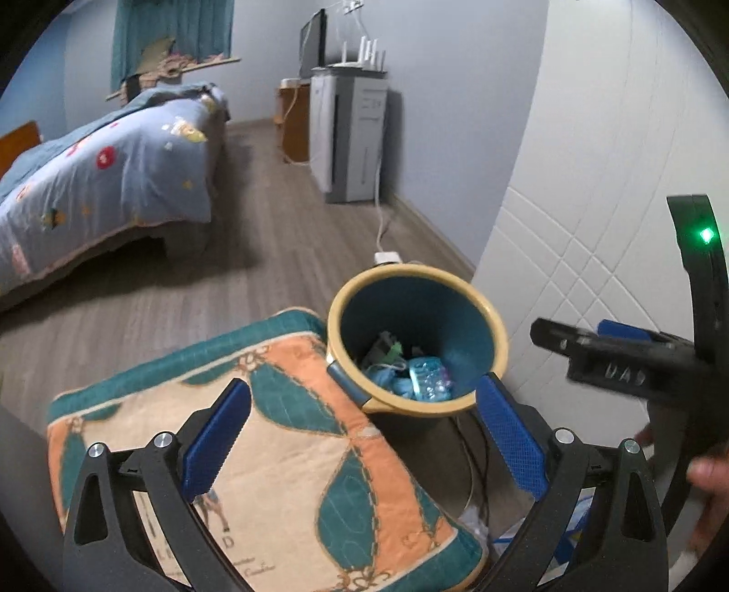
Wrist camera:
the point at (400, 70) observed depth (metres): 0.838
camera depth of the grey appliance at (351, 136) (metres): 0.983
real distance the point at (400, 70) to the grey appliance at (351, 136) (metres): 0.366
